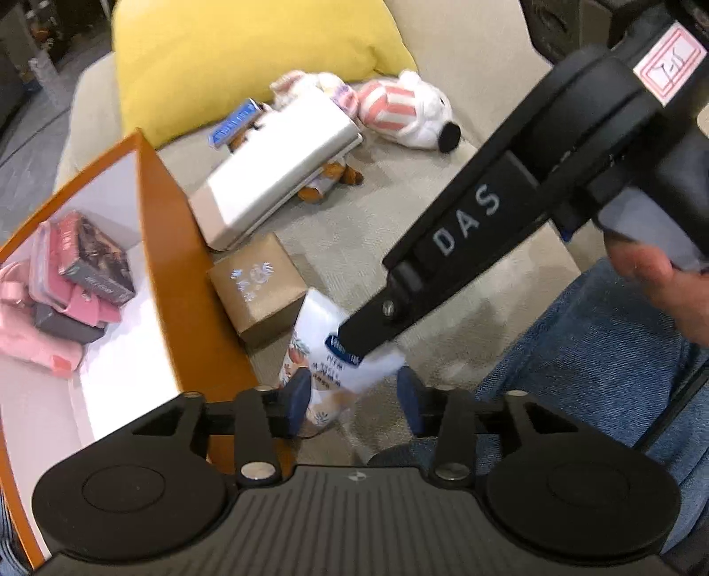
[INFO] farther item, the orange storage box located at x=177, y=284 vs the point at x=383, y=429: The point at x=383, y=429.
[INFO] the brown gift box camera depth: 22.5 centimeters.
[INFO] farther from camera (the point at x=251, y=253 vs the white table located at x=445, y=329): Not in the image.
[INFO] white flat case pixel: x=275, y=169
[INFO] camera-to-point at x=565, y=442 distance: 6.3 centimeters.
